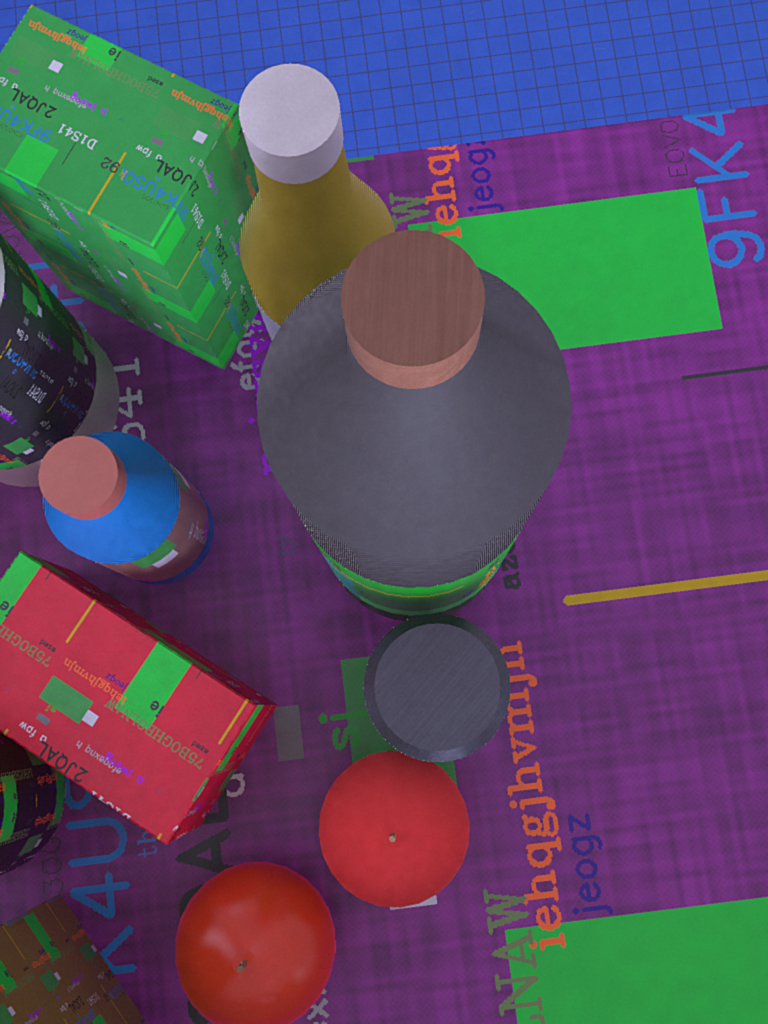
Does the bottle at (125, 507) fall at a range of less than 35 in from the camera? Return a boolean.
True
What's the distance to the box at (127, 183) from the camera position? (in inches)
15.9 in
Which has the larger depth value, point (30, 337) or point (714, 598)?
Point (714, 598)
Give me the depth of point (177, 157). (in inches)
15.9 in
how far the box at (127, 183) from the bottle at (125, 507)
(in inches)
4.8 in
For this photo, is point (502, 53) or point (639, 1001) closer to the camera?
Point (639, 1001)
